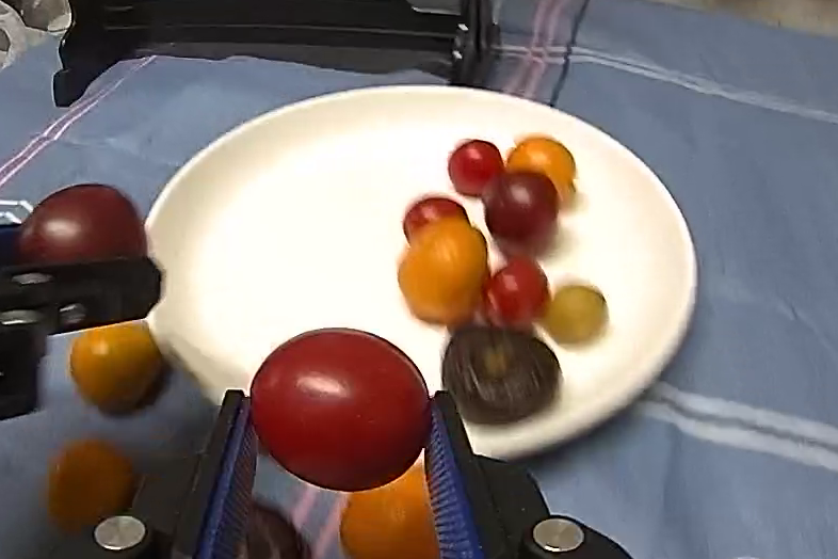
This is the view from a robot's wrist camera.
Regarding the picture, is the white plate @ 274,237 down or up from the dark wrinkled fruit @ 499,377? Up
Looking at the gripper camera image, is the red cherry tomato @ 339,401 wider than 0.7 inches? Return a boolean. True
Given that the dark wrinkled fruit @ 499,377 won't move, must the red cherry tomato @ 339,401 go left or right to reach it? Right
